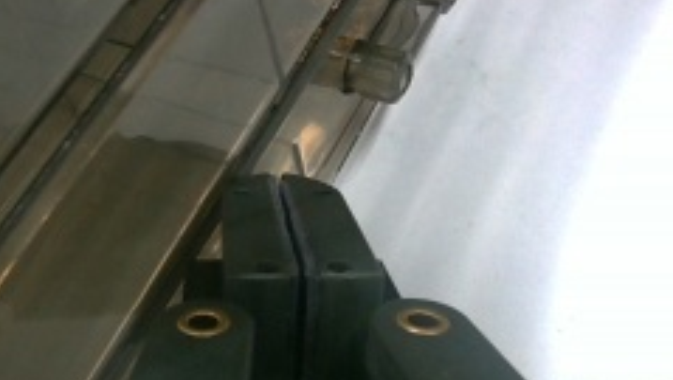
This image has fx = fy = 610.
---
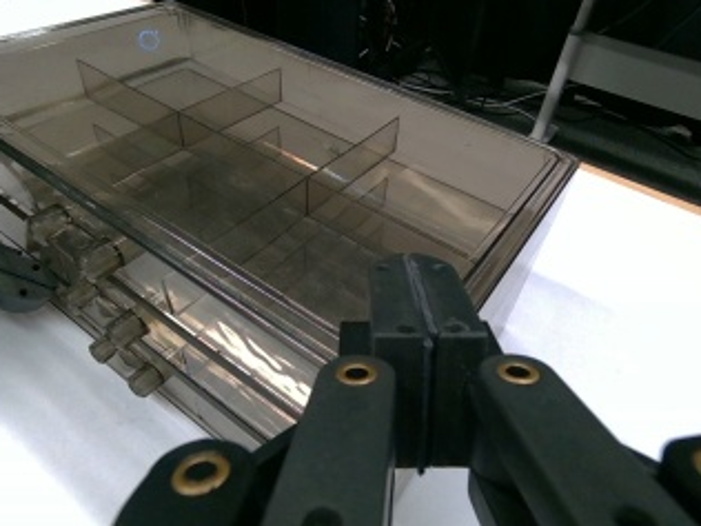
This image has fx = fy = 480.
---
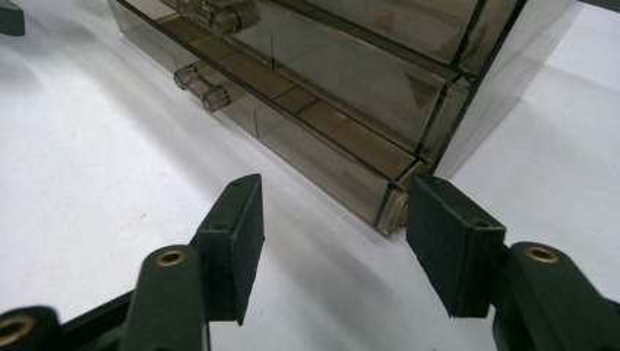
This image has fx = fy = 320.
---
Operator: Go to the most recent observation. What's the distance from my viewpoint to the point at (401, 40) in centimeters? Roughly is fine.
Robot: The camera is 9 centimeters from the point at (401, 40).
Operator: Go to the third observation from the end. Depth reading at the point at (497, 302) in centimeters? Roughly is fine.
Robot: Close to 12 centimeters.
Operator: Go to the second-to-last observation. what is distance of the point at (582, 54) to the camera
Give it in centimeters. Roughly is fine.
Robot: Somewhere near 147 centimeters.
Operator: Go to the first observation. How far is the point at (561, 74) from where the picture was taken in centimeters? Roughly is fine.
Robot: 15 centimeters.
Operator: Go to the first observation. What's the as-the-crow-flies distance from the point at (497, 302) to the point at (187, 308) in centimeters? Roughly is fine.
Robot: That's roughly 7 centimeters.
